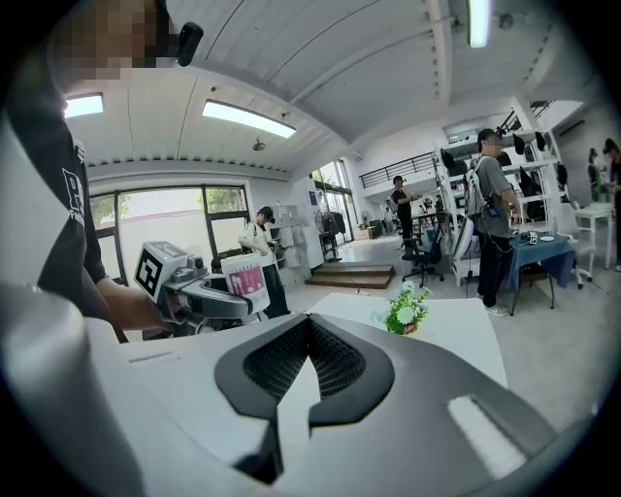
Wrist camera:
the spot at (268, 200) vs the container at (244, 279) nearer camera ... The container at (244, 279)
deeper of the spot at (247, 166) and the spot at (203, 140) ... The spot at (247, 166)
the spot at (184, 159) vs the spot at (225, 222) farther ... The spot at (225, 222)
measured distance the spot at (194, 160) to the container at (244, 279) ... 3.2 meters
